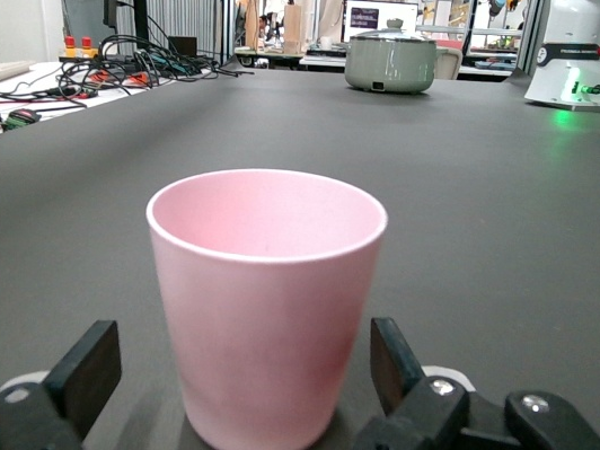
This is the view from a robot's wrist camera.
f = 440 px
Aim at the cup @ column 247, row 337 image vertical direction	up
